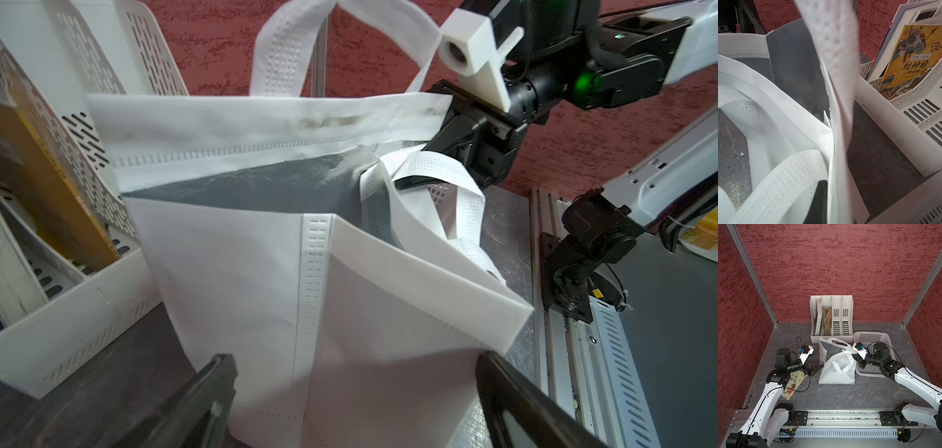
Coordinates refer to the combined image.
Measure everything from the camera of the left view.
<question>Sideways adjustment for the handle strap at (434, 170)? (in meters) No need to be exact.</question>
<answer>Right by 0.06 m</answer>
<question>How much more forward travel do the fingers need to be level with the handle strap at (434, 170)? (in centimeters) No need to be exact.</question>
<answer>Approximately 14 cm</answer>
